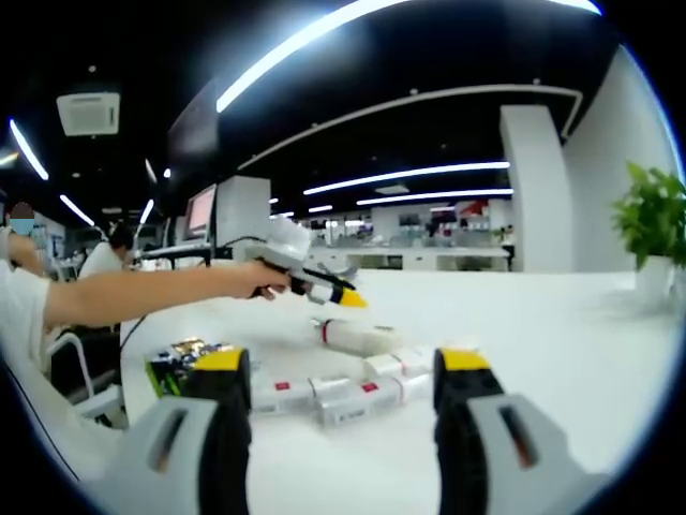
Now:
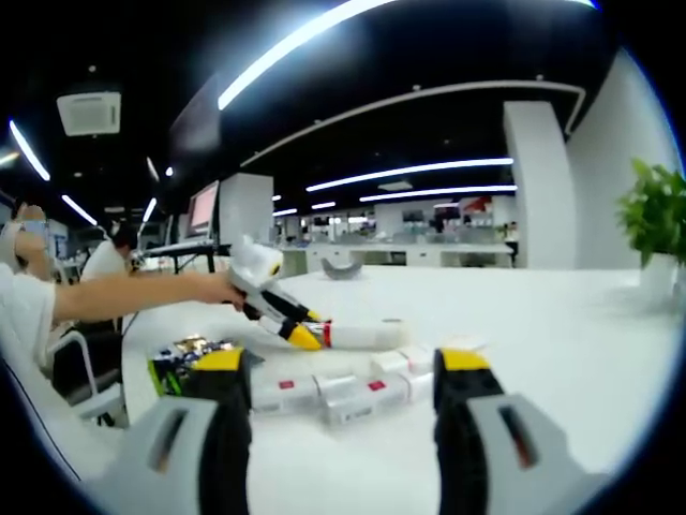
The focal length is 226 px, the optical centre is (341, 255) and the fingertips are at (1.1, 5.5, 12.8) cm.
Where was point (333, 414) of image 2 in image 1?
[327, 415]
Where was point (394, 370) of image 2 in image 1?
[387, 373]
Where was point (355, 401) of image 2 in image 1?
[348, 403]
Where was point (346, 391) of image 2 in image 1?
[340, 392]
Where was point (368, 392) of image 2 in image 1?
[361, 393]
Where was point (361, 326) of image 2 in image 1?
[355, 330]
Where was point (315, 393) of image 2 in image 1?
[311, 394]
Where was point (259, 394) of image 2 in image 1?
[257, 395]
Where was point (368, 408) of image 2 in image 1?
[361, 409]
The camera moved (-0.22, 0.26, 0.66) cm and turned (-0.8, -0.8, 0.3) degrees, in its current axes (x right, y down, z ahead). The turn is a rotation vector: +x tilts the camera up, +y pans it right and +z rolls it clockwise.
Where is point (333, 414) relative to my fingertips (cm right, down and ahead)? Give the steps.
Match in image 1: (327, 415)
Lens distortion: too large to triangulate
Depth by eye ~ 15.6 cm
Right of the camera ~ -0.7 cm
Down from the camera ~ 13.5 cm
From the fingertips = (right, down, depth) - fingertips = (-0.7, 13.5, 15.6) - (1.1, 5.5, 12.8) = (-1.8, 8.0, 2.8) cm
If I closed now, would that point be between the fingertips? no
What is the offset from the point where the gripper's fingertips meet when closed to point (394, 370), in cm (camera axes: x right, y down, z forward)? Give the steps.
Match in image 1: (387, 373)
Lens distortion: too large to triangulate
Depth by eye ~ 22.2 cm
Right of the camera ~ 5.9 cm
Down from the camera ~ 12.8 cm
From the fingertips = (right, down, depth) - fingertips = (5.9, 12.8, 22.2) - (1.1, 5.5, 12.8) = (4.8, 7.3, 9.4) cm
If I closed now, would that point be between the fingertips? no
